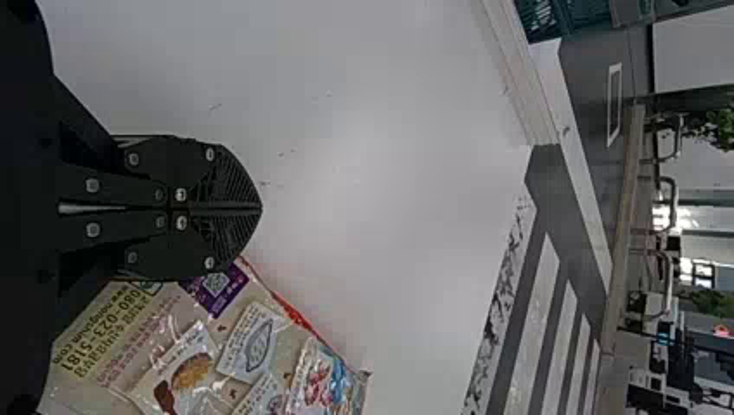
what depth is the spot at pixel column 610, row 270 at
Options: 20.01 m | 5.65 m | 10.63 m | 3.00 m
Answer: 5.65 m
Looking at this photo, is the spot at pixel column 378, row 127 farther from the camera than the spot at pixel column 539, row 298?
Options: Yes | No
Answer: No
What depth does the camera see the spot at pixel column 589, row 71 at?
Options: 4.22 m | 11.67 m | 8.31 m | 5.92 m
Answer: 4.22 m
Report the depth value at the spot at pixel column 594, row 369.
Options: 0.71 m | 5.04 m | 2.62 m | 1.36 m
Answer: 5.04 m
Estimate depth: the spot at pixel column 630, row 398.
Options: 4.27 m | 2.59 m | 11.65 m | 7.05 m
Answer: 7.05 m
